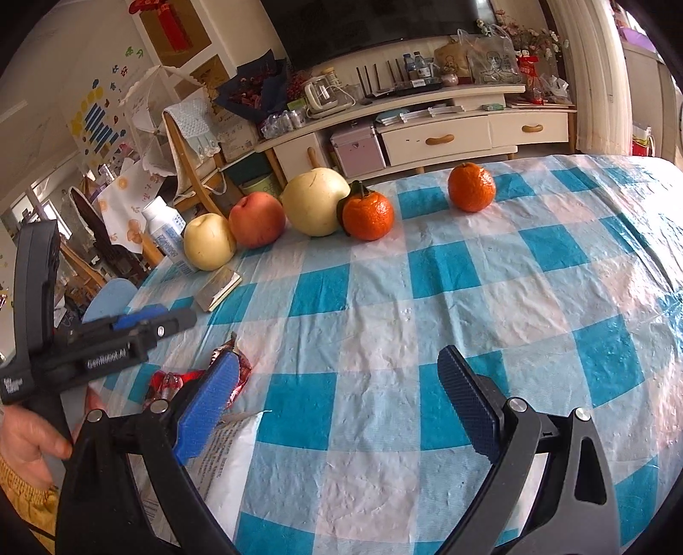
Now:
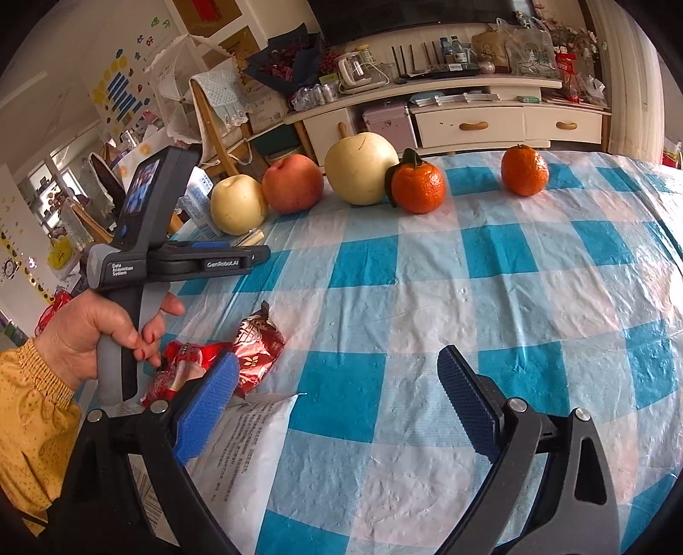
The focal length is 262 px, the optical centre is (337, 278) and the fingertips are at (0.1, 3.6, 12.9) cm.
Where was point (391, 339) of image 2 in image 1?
[341, 360]
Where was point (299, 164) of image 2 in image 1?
[260, 201]
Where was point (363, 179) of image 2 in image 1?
[317, 214]
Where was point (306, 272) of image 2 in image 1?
[269, 303]
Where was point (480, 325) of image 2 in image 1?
[421, 341]
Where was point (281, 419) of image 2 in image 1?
[249, 432]
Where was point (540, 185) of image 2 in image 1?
[486, 200]
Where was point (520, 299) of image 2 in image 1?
[460, 313]
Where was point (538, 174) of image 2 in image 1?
[483, 190]
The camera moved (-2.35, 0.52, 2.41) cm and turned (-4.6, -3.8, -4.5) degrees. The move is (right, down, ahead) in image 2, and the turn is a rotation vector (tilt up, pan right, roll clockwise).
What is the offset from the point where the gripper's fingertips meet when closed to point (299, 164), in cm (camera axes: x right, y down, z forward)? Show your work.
Same point in image 1: (260, 201)
Lens distortion: too large to triangulate
Estimated depth ≈ 28.5 cm
Right of the camera ≈ -4.5 cm
Down from the camera ≈ -13.4 cm
Offset = (right, down, depth) - fingertips = (-4.5, -13.4, 28.5) - (0.1, 3.6, 12.9) = (-4.6, -17.0, 15.6) cm
Between the fingers? no
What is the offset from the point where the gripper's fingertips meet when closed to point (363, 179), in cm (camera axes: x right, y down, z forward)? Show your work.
Same point in image 1: (317, 214)
Lens distortion: too large to triangulate
Estimated depth ≈ 24.5 cm
Right of the camera ≈ 2.6 cm
Down from the camera ≈ -9.8 cm
Offset = (right, down, depth) - fingertips = (2.6, -9.8, 24.5) - (0.1, 3.6, 12.9) = (2.5, -13.4, 11.6) cm
Between the fingers? no
